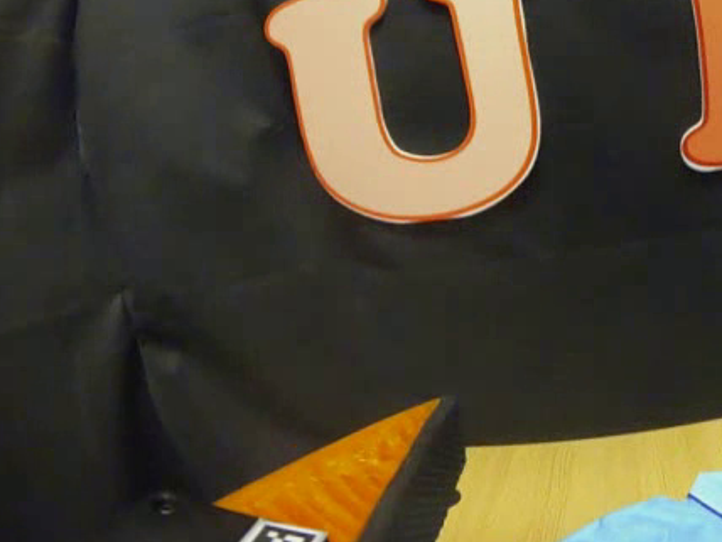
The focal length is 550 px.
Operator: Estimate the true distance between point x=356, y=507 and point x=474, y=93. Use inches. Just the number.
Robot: 21.0
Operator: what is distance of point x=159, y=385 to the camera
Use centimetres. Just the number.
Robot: 75.1
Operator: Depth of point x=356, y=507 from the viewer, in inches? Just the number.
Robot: 4.2
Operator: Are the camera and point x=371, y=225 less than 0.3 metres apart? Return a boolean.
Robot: False
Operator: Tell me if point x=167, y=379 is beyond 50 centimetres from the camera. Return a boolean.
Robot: True
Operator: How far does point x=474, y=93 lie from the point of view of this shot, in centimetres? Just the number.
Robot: 54.8
